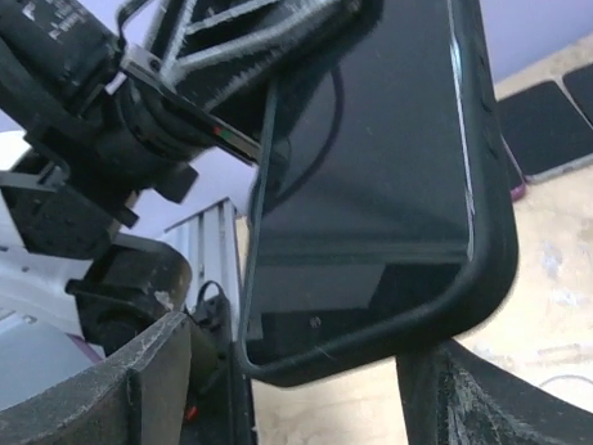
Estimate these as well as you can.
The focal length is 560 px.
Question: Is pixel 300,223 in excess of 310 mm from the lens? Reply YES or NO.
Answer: NO.

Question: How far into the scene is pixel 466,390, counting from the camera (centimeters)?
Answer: About 8.9 cm.

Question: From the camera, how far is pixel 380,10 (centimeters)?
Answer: About 15.8 cm.

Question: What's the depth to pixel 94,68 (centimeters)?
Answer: About 28.2 cm.

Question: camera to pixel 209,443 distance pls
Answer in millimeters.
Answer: About 420 mm.

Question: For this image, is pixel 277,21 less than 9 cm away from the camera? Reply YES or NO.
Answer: NO.

